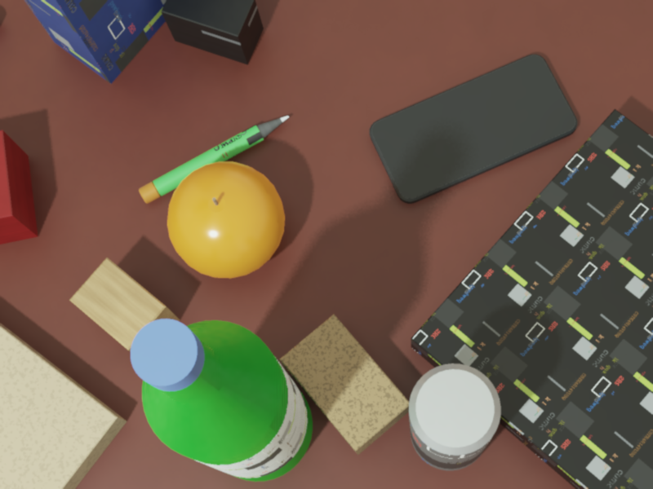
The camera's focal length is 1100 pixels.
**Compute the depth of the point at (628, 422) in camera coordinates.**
0.722 metres

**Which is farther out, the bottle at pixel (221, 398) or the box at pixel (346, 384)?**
the box

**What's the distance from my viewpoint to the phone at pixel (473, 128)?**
0.814 metres

